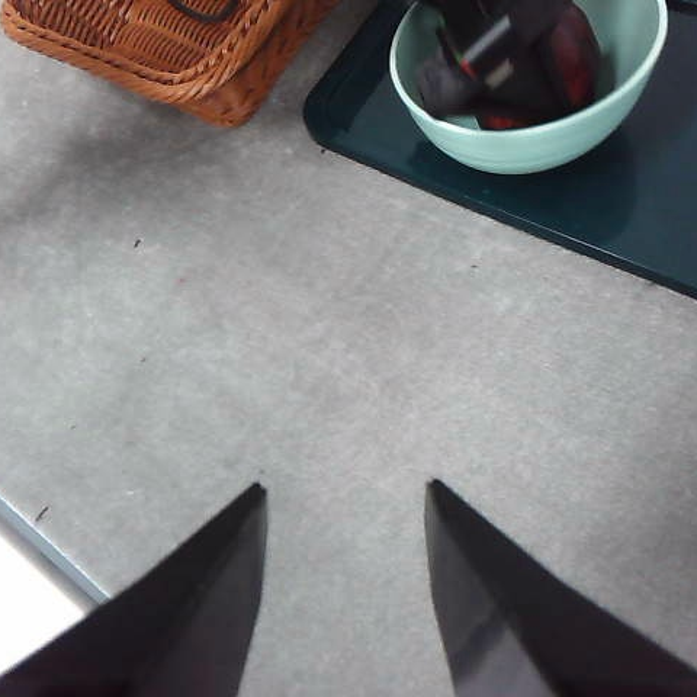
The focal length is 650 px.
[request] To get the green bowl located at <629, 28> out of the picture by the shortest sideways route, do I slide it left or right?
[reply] right
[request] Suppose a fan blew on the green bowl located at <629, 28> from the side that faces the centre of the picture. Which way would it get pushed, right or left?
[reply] right
